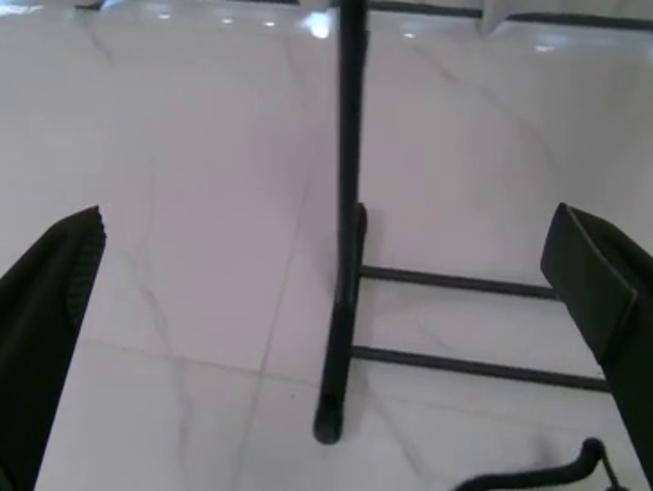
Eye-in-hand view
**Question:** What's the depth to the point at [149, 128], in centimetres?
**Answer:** That's 114.1cm.

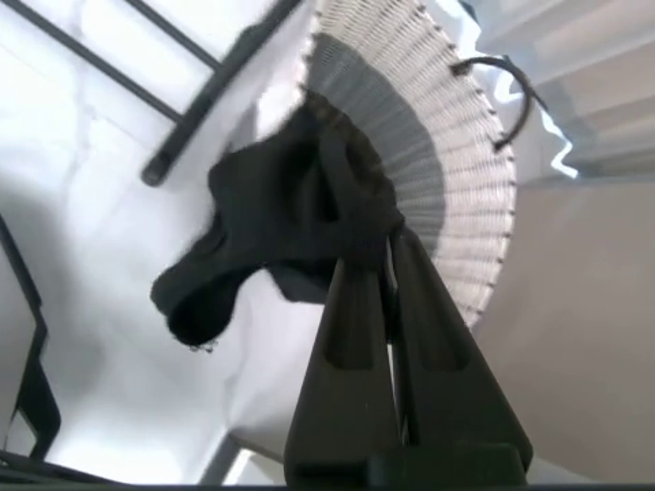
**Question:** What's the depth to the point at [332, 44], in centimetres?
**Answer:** That's 73.3cm.

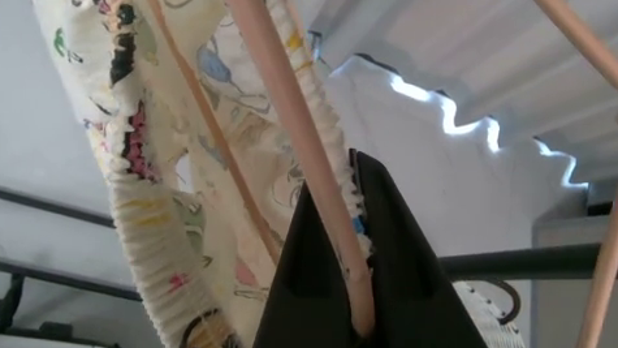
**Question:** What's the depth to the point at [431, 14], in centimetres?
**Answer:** That's 108.8cm.

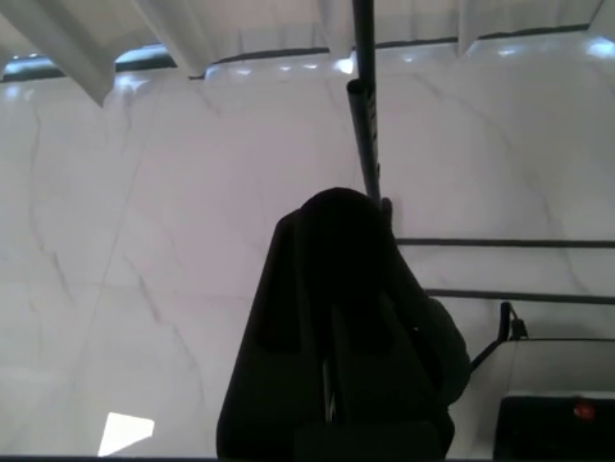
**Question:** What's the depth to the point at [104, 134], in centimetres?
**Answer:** That's 151.9cm.

